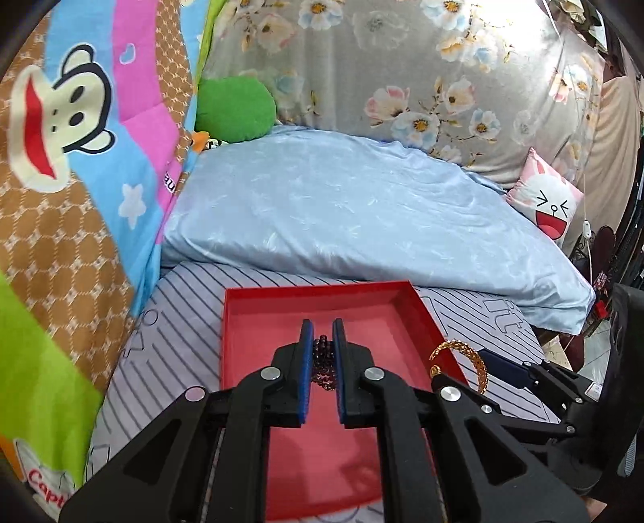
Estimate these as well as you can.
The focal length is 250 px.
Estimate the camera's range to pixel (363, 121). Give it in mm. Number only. 924
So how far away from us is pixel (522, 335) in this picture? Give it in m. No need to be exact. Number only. 0.33
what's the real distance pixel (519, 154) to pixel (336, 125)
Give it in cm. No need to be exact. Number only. 92
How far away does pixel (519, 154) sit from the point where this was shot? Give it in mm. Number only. 842
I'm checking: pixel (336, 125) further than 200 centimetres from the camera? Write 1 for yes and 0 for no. 0
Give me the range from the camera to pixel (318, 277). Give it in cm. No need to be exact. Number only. 37
